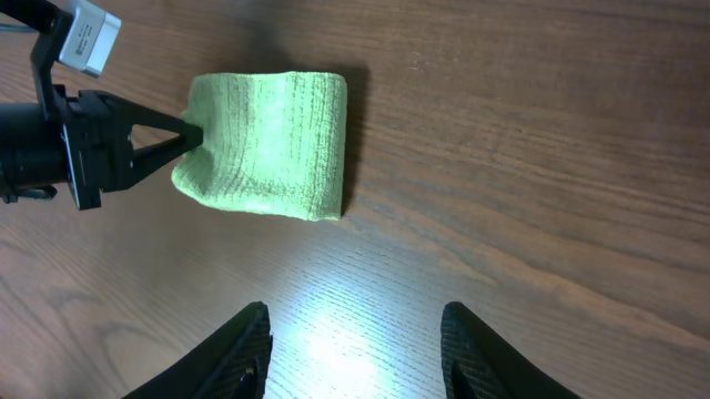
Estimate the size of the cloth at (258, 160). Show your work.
Physical size ≈ 11.2 cm
Edges: (256, 212), (262, 74)
Size in the image = sqrt((262 - 256)^2 + (212 - 74)^2) = 138 px
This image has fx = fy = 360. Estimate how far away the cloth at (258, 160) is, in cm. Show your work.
Distance = focal length * physical size / size in the image = 360 * 11.2 / 138 = 29.2 cm
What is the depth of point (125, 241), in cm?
40.3
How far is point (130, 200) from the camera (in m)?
0.404
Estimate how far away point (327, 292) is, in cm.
30.3
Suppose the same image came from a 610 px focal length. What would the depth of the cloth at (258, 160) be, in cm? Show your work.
Distance = focal length * physical size / size in the image = 610 * 11.2 / 138 = 49.5 cm
